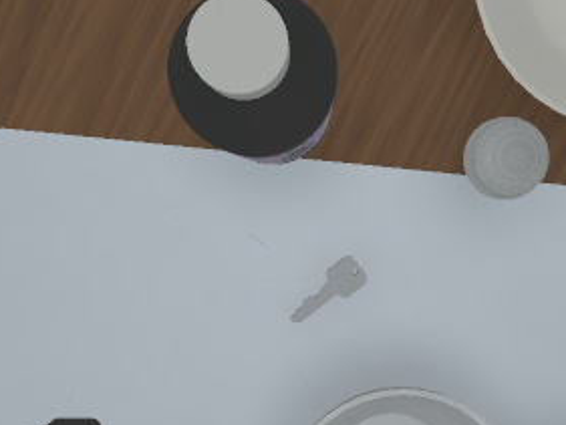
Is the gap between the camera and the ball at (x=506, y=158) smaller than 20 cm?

no

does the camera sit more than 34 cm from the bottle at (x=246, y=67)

no

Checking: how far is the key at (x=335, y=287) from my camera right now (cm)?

32.6

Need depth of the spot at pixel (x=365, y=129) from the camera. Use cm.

32.5

